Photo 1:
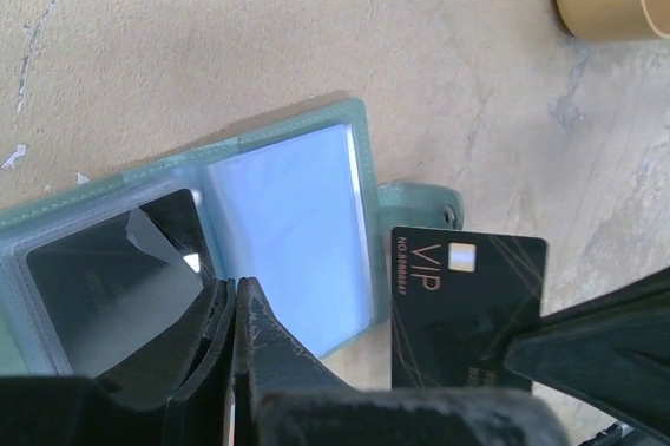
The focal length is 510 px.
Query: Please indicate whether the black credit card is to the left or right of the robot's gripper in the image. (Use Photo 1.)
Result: right
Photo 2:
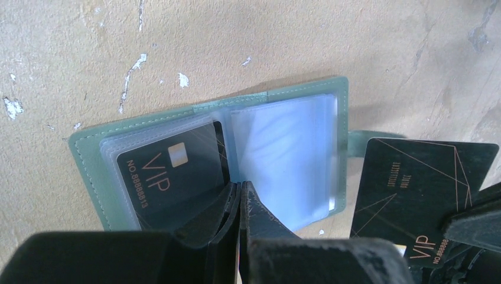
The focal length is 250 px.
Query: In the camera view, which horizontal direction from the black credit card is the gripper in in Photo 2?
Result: right
